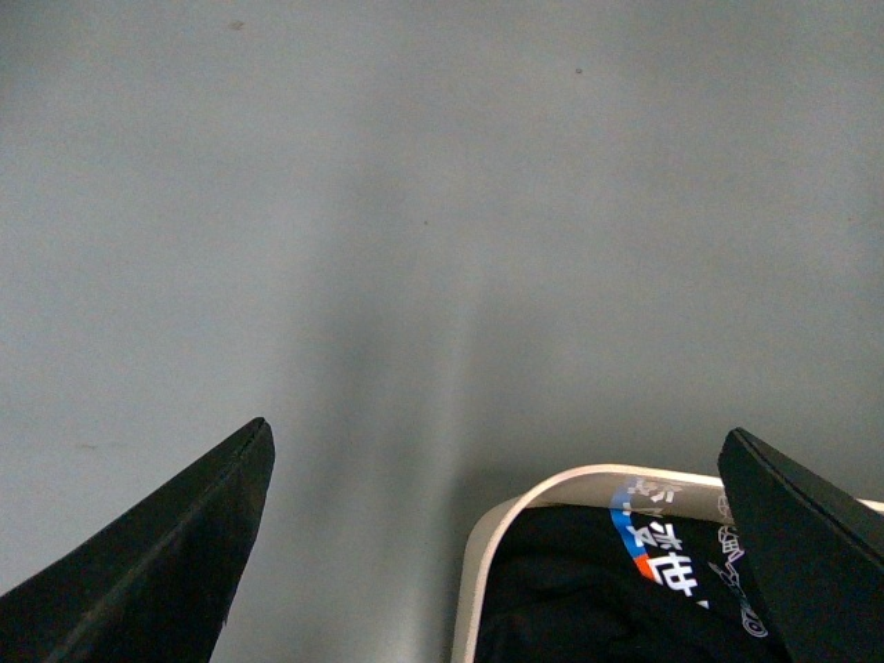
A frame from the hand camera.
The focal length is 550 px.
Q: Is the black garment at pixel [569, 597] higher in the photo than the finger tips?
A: No.
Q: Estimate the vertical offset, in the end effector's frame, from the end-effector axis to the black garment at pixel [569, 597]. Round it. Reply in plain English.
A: Move the gripper 24 cm down.
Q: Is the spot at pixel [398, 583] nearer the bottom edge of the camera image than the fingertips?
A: Yes.
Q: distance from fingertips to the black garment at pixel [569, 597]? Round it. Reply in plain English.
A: 28 cm.
